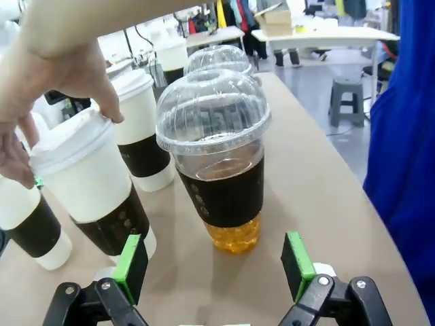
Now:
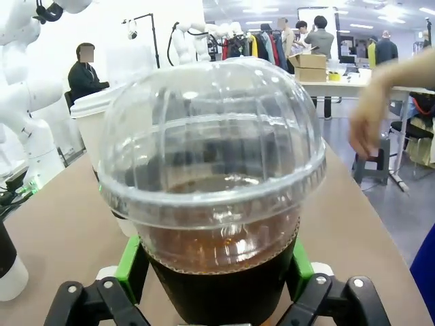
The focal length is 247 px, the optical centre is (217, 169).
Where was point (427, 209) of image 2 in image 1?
hidden
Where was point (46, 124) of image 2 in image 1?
[40, 116]
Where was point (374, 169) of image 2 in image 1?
[350, 112]
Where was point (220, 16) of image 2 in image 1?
out of view
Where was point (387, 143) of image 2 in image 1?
[359, 88]
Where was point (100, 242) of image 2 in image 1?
hidden
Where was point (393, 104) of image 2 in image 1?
[364, 50]
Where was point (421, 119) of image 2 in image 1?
[392, 63]
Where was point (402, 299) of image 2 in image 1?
[355, 210]
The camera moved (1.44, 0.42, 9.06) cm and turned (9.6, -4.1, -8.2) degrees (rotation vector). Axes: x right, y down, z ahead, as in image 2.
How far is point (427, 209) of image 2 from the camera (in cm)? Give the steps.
Match in image 1: hidden, so can't triangulate
Depth ~ 141.1 cm
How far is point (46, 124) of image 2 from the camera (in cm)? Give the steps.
Match in image 1: (40, 116)
Lens distortion: too large to triangulate
Depth ~ 63.7 cm
